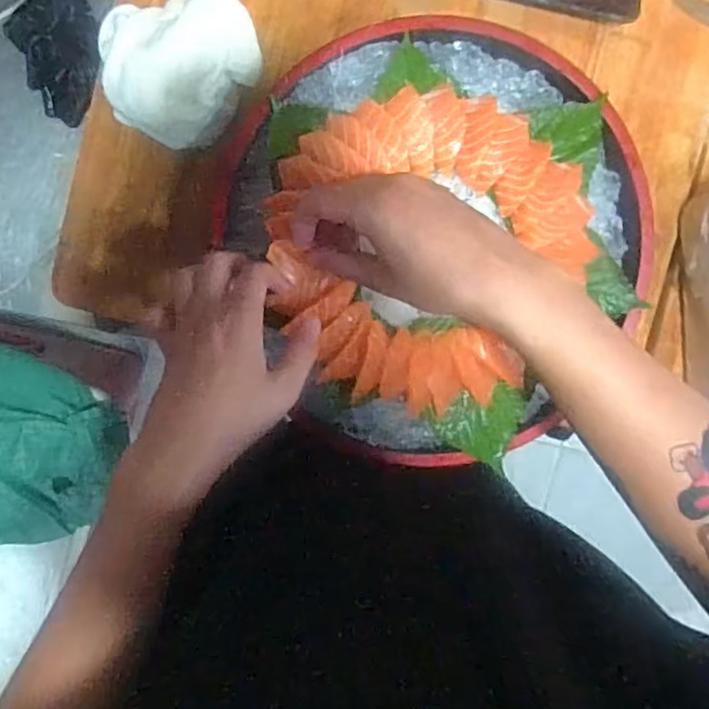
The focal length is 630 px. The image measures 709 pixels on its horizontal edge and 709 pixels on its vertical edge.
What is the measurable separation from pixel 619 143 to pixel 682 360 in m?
0.202

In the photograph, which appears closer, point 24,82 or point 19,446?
point 24,82

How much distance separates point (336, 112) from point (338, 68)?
39 millimetres

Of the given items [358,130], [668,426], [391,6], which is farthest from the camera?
[391,6]

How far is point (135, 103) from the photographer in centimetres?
44.3

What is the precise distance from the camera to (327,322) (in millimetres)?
437

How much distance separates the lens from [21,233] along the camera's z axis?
0.506 metres

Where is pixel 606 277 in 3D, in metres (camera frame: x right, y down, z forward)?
(0.184, -0.059, 0.483)

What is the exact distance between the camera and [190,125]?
460 mm

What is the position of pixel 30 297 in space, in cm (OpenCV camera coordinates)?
(-28.4, -5.0, 52.0)

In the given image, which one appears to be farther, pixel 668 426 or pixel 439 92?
pixel 439 92

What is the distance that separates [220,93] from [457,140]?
178mm

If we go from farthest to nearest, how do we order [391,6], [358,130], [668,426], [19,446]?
[19,446]
[391,6]
[358,130]
[668,426]

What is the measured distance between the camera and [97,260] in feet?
1.572

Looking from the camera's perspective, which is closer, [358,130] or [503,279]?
[503,279]

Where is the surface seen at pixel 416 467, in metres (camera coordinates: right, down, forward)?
(0.044, 0.083, 0.489)

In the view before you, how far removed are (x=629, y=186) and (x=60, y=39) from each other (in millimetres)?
462

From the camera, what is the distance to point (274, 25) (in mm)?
474

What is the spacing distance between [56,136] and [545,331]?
16.40 inches

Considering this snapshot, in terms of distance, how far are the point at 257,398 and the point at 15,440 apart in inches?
25.99

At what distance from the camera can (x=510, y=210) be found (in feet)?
1.484

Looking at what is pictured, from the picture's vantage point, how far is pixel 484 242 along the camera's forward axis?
1.143 ft

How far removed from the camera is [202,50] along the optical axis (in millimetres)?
431
